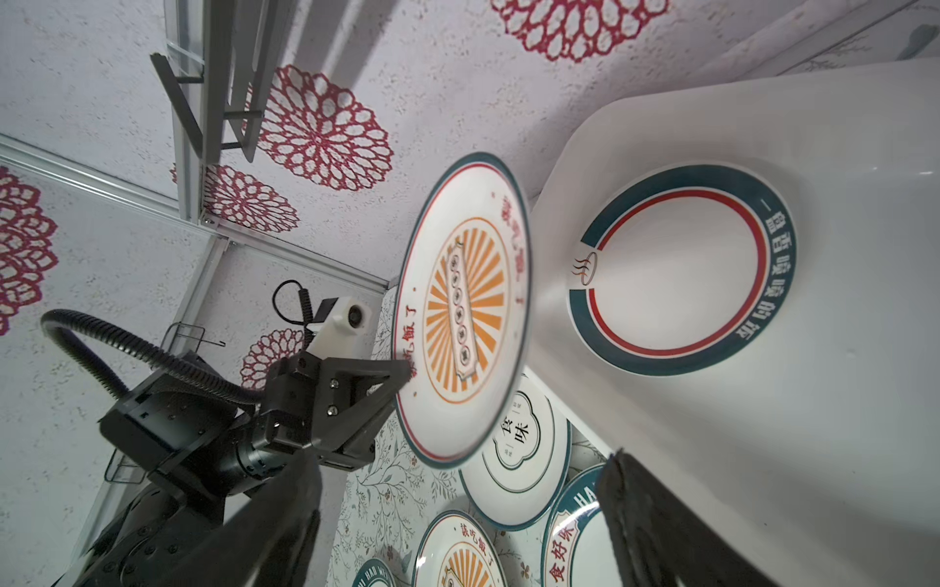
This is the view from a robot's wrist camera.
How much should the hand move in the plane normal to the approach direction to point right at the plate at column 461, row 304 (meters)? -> 0.005 to the left, 0.022 down
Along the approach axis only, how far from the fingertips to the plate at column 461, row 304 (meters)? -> 0.134
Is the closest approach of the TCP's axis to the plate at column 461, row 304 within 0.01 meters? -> No
